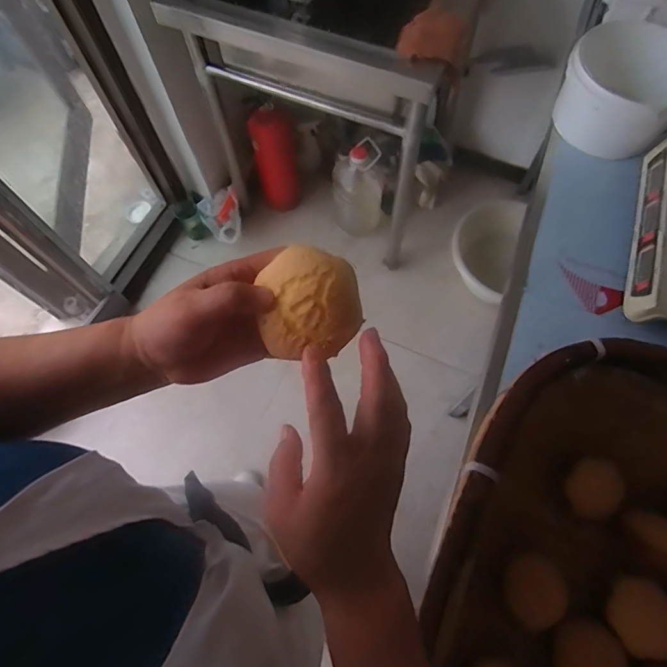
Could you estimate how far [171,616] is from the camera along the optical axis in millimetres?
258

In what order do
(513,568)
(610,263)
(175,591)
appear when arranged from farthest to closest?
(610,263)
(513,568)
(175,591)

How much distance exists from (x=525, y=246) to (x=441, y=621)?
541mm

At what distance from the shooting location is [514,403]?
42.9cm

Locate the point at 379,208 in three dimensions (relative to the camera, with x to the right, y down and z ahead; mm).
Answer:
(152, -413, 1490)

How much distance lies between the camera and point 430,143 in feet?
4.795

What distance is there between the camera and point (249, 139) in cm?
131.9

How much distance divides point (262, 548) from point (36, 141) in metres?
2.148

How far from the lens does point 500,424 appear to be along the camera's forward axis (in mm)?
423

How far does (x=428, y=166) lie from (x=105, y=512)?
130.5 cm

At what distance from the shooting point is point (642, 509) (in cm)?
52.5

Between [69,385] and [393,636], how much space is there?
256 millimetres

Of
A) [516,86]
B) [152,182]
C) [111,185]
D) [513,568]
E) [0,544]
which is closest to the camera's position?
[0,544]

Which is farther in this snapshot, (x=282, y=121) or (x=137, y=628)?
(x=282, y=121)

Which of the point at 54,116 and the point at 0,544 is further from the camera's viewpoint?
the point at 54,116

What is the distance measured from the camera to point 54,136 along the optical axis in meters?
1.972

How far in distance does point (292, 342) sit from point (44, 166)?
2.198 metres

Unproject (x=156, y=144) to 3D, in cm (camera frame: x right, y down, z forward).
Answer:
(-59.1, -63.3, 152.5)

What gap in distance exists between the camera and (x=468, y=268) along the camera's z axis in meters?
1.449

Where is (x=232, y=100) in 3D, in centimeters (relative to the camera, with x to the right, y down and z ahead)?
(-25.9, -60.4, 116.6)

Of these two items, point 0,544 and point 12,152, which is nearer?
point 0,544

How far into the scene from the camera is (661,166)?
2.180ft

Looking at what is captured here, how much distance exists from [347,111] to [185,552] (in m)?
0.926
